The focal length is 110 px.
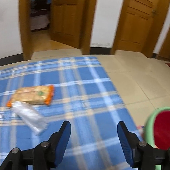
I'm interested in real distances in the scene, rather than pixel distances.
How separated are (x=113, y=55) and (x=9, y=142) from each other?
1.769m

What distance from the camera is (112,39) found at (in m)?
1.503

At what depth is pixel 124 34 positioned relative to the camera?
1677mm

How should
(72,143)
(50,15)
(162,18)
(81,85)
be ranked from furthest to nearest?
1. (50,15)
2. (162,18)
3. (81,85)
4. (72,143)

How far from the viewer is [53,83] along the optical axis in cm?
24.9

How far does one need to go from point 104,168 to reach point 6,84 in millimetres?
301

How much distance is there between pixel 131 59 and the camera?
64.77 inches

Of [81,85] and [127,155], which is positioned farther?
[81,85]

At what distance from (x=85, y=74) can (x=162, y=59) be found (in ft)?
8.247

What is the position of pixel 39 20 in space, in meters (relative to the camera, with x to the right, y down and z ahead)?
(-1.346, -1.880, 2.480)

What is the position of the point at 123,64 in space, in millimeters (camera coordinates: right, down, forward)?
(565, -310, 1490)

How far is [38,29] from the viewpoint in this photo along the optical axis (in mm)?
2666

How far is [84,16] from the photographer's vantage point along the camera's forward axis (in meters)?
1.283

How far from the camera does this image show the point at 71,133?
6.53 inches

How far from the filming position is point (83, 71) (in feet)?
0.947

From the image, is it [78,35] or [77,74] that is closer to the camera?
[77,74]

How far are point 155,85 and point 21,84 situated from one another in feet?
4.745
